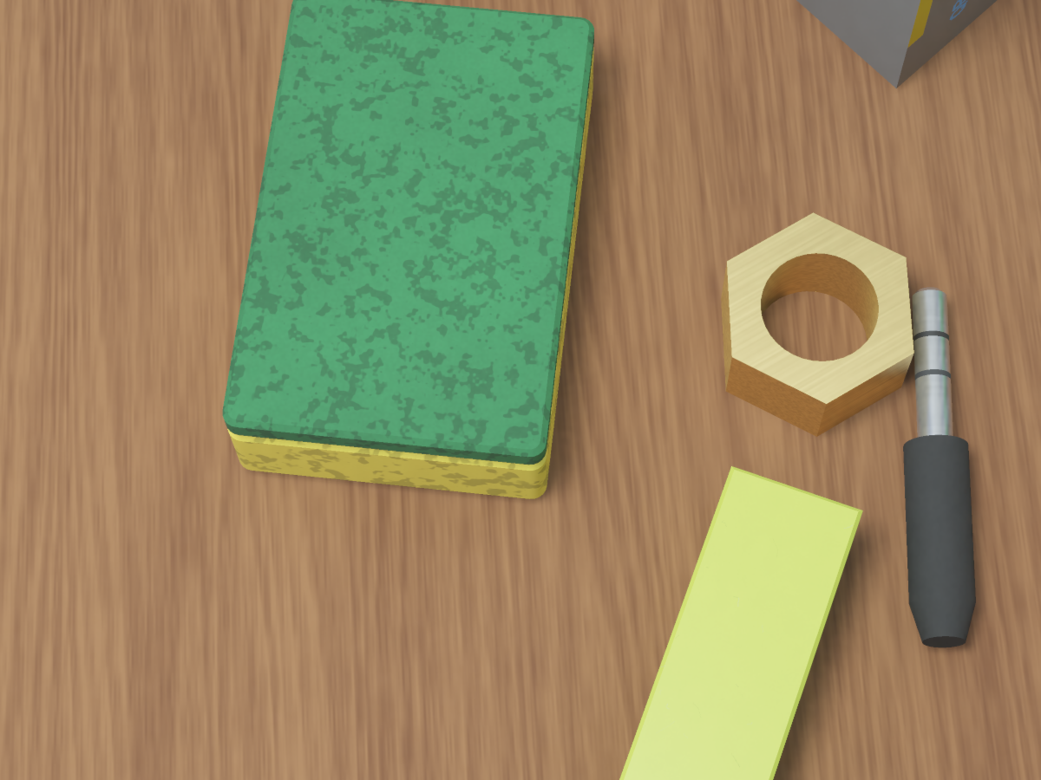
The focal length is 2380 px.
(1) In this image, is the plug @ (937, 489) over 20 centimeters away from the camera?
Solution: yes
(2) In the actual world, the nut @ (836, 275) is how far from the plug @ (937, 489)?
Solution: 4.5 centimeters
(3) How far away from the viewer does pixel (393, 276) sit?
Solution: 41.7 centimeters or so.
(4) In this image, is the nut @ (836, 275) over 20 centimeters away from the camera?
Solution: yes
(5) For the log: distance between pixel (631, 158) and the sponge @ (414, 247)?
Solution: 5.6 centimeters or so.
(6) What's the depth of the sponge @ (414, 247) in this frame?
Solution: The depth is 41.9 centimeters.
